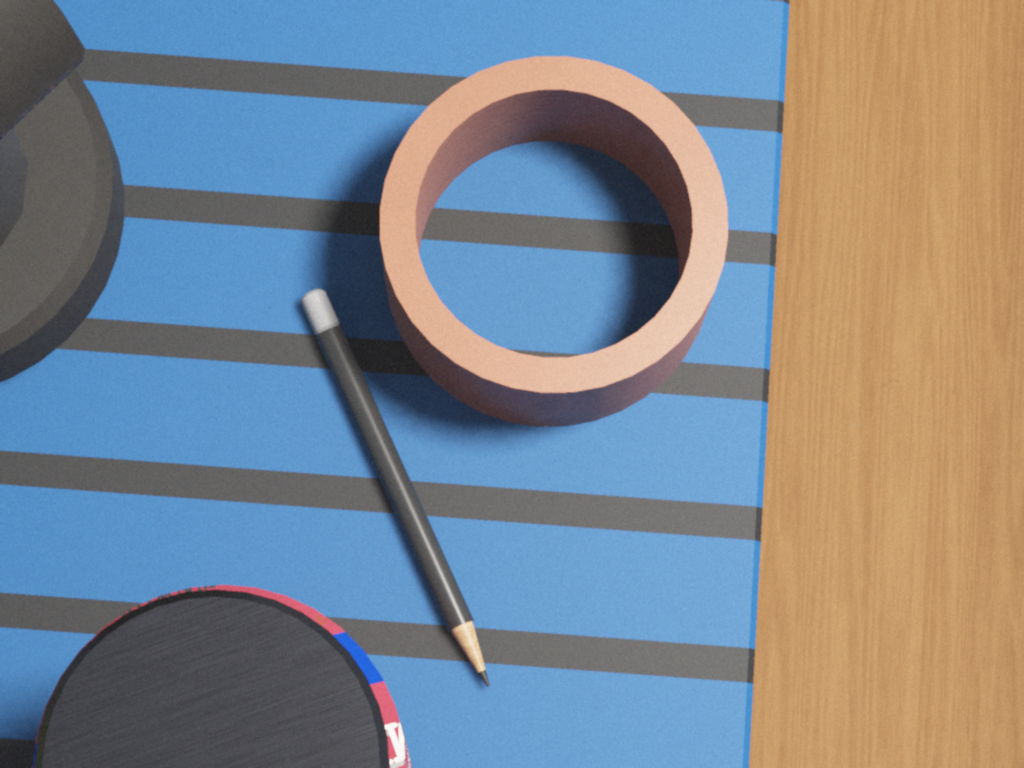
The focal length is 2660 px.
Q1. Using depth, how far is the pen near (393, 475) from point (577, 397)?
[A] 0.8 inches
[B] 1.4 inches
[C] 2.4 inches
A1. [C] 2.4 inches

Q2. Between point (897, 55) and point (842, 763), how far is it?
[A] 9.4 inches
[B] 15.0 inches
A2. [B] 15.0 inches

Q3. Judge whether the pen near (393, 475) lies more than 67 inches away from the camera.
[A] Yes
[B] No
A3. [B] No

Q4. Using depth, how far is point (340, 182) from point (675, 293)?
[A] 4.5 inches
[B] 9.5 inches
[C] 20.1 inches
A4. [A] 4.5 inches

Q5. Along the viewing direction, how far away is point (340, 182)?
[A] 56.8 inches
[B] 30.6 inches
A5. [B] 30.6 inches

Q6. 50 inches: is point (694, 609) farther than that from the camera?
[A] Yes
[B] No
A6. [B] No

